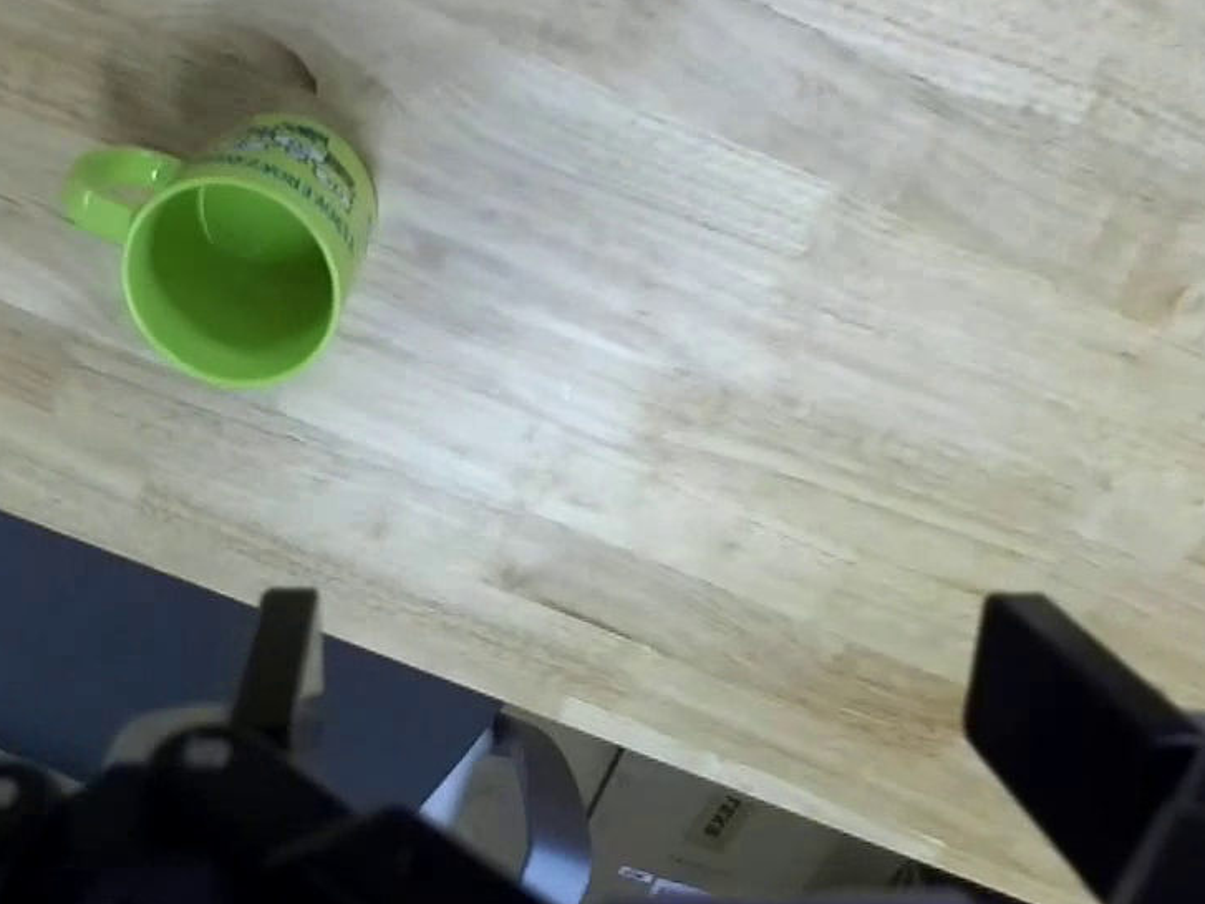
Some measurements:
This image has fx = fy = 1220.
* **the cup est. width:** 10.2 centimetres.
